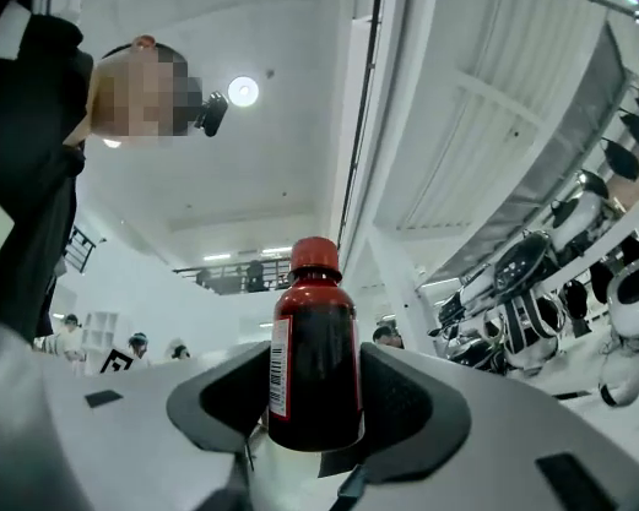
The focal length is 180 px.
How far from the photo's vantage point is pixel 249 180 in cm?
474.5

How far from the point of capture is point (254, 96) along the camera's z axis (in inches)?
100.54

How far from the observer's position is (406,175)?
1549 mm

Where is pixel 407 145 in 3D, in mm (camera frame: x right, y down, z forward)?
(677, -849, 1240)

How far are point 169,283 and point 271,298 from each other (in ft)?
7.225

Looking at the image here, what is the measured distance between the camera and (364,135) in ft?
4.974

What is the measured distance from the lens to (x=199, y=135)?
3.388 metres

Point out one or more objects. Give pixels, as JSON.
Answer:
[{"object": "small bottle", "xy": [314, 346]}]

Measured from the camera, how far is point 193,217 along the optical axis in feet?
17.468

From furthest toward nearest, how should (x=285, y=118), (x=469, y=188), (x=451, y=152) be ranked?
(x=285, y=118) → (x=469, y=188) → (x=451, y=152)

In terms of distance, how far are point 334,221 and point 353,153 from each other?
9.098 feet

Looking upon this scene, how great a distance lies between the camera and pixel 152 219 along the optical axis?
190.81 inches

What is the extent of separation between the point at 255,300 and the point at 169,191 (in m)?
3.986

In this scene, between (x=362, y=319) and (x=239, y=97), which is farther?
(x=362, y=319)

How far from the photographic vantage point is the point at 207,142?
11.768ft

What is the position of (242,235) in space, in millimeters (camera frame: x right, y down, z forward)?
(-2834, -725, 6556)

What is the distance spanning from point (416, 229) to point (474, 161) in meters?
1.212

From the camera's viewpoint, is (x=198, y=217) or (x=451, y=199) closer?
(x=451, y=199)
